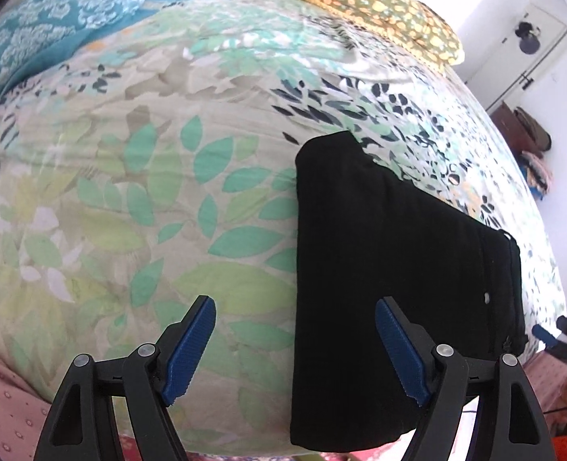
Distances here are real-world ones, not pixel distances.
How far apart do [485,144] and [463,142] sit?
21.6 cm

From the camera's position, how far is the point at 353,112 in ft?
1.179

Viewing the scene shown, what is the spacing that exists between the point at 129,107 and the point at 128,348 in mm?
251

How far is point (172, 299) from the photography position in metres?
0.154

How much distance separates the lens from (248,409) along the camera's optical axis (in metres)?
0.133

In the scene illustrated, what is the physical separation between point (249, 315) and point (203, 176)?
125 millimetres

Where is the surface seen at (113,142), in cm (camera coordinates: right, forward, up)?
(-17.2, 19.5, 8.8)

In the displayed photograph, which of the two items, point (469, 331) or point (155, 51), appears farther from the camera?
point (155, 51)

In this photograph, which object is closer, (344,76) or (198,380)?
(198,380)

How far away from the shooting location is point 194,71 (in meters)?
0.287

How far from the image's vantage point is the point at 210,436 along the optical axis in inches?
4.70

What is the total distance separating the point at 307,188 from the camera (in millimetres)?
217

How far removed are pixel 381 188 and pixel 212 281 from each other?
0.554 feet

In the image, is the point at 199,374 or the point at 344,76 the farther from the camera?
the point at 344,76

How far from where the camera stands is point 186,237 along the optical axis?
18.1cm

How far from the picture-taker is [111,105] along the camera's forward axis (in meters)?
0.216

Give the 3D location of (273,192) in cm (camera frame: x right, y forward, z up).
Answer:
(-1.0, 22.4, 3.4)

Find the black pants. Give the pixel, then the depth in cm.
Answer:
(398, 281), 19.1 cm

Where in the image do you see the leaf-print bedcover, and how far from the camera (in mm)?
(135,167), 193 mm

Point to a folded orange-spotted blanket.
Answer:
(370, 10)
